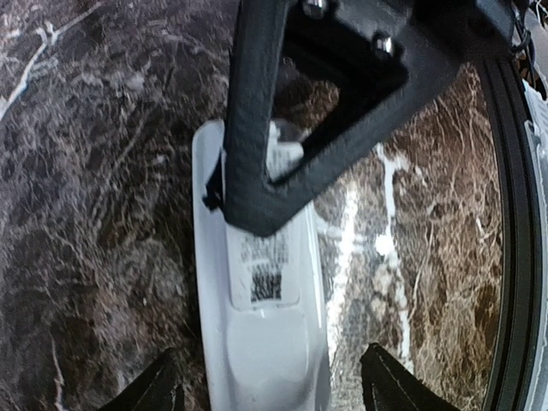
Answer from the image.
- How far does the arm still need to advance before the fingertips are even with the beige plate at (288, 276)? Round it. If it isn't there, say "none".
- none
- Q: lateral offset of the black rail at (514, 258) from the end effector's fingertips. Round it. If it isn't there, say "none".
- Right by 0.17 m.
